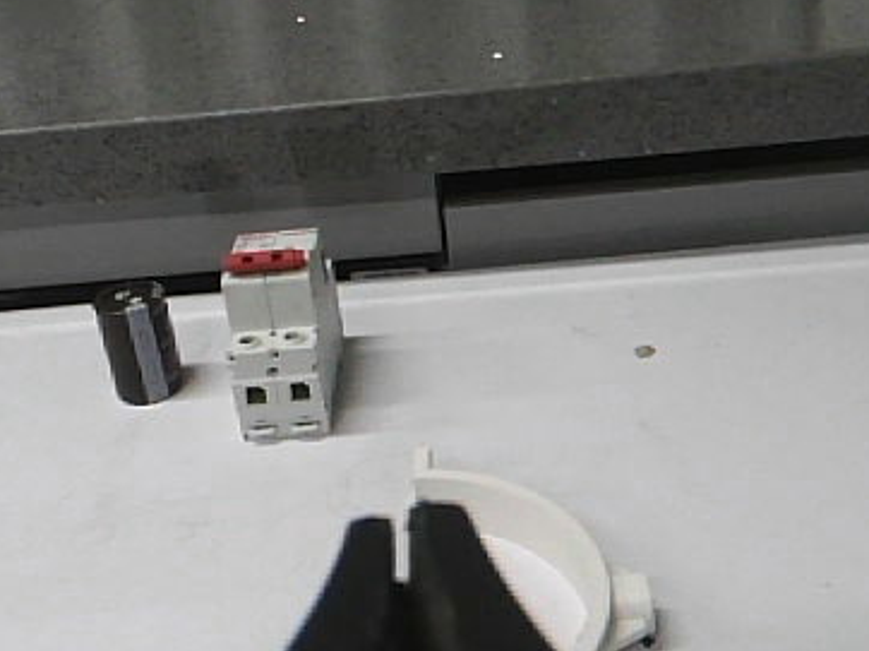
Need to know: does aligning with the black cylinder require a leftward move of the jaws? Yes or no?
Yes.
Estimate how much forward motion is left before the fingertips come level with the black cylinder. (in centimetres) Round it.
36
